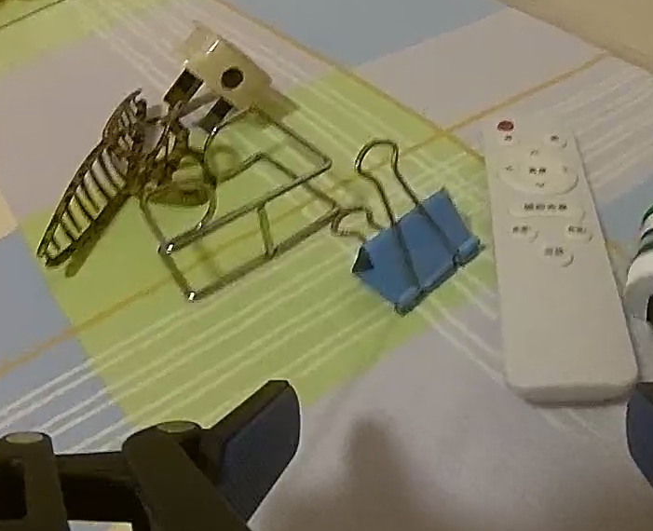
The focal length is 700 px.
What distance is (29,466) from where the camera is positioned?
88 millimetres

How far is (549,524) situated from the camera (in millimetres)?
174

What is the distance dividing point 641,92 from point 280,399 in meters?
0.258

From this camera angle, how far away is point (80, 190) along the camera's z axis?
11.04 inches

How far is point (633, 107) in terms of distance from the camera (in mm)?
298

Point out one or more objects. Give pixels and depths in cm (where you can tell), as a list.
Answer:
- white remote [557, 259]: 21.6 cm
- beige clip [229, 77]: 28.9 cm
- bent wire holder [248, 201]
- blue binder clip [417, 254]: 23.1 cm

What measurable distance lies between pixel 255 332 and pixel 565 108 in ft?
0.579

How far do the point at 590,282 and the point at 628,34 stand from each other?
186mm

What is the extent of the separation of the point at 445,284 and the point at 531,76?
0.465 feet

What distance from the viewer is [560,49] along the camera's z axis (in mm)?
336

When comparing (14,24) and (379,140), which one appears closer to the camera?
(379,140)

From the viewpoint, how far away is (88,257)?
262mm

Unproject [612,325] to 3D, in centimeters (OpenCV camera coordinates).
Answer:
(8.4, 1.9, 19.5)

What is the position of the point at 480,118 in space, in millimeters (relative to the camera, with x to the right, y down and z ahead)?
(67, -65, 299)

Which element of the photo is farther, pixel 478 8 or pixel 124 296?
pixel 478 8

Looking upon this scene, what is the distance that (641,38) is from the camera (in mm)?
319

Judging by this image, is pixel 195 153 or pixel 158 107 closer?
pixel 195 153

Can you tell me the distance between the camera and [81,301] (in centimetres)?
24.7
